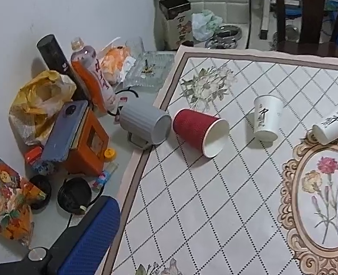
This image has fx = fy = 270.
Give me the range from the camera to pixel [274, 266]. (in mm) 410
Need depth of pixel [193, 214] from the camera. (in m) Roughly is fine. 0.51
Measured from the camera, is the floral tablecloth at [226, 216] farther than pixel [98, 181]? no
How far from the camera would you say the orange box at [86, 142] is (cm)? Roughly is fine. 56
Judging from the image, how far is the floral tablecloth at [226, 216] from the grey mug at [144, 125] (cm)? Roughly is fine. 26
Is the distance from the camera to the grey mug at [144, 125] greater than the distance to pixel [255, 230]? yes
